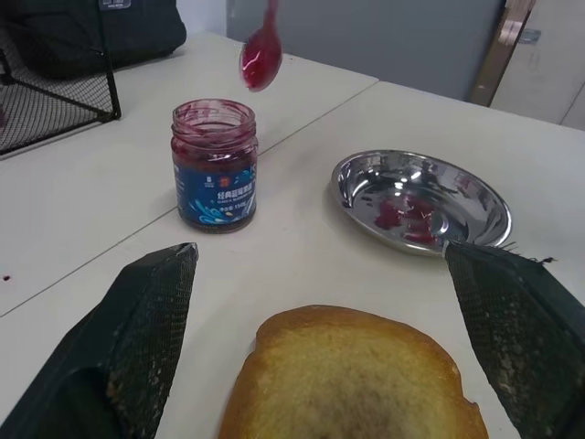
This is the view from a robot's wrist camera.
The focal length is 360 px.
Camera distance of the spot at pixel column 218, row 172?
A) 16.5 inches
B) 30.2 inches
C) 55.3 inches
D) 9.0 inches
D
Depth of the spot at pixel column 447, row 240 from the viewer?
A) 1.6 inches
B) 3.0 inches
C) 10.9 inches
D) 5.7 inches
C
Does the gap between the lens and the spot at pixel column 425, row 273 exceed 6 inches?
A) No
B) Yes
B
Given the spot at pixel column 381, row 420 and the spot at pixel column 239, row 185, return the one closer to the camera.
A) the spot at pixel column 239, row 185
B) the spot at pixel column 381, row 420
B
